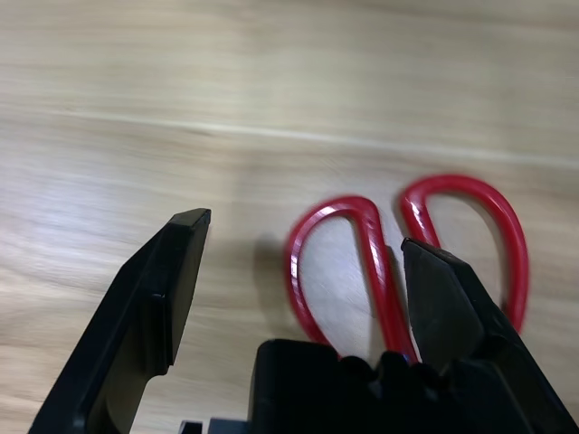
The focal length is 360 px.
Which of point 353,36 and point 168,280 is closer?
point 168,280

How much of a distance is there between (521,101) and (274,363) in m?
0.153

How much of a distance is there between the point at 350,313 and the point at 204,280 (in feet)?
0.197

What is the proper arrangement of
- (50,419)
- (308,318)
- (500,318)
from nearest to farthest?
(50,419), (500,318), (308,318)

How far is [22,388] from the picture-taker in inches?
5.79

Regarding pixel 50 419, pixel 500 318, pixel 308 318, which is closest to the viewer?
pixel 50 419

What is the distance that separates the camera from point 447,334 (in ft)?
0.295

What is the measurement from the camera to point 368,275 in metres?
0.140

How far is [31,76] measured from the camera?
0.174m

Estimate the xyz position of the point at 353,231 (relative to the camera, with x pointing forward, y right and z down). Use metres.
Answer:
(0.145, 0.027, 0.005)

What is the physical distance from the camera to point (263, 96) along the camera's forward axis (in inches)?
6.28

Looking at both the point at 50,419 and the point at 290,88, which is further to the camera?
the point at 290,88

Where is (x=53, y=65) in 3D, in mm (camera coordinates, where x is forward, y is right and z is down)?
(174, -113, -76)

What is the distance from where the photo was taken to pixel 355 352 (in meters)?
0.136

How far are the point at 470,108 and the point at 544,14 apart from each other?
5.6 centimetres

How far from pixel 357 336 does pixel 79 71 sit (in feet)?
0.578

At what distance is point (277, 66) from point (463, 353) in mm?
136

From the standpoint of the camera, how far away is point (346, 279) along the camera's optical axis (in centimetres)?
14.1

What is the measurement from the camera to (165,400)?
140 mm

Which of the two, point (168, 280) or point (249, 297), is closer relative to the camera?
point (168, 280)

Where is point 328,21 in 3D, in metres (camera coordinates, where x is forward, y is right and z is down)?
(0.163, 0.020, -0.092)

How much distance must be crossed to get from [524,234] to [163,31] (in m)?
0.183

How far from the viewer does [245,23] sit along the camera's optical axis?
6.58 inches
